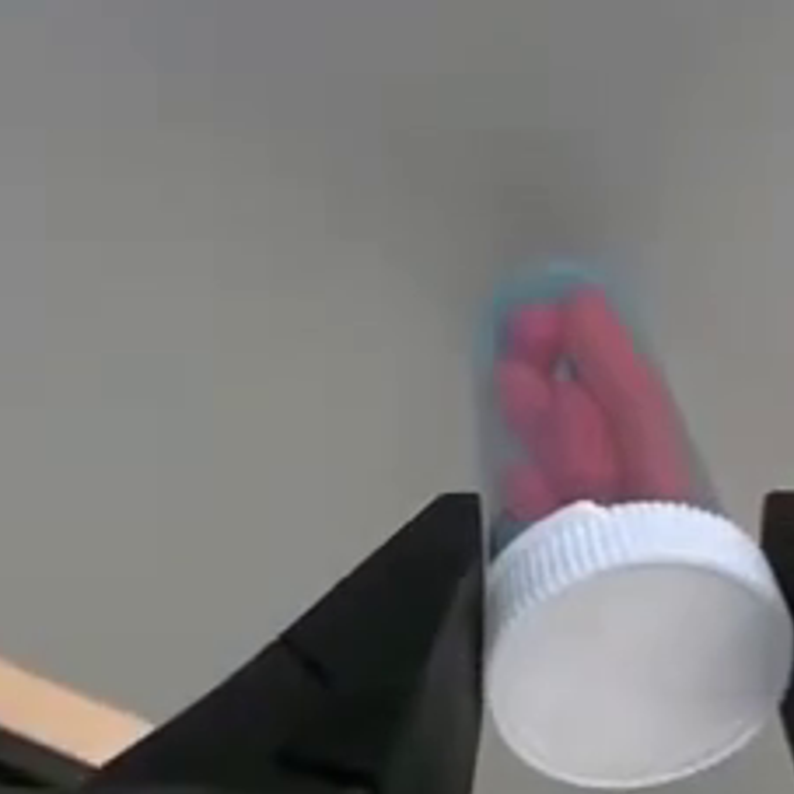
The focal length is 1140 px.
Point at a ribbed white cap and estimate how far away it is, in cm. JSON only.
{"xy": [638, 617], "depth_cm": 8.9}
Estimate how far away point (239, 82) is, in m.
0.139
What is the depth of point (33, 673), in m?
0.192
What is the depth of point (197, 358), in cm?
15.9
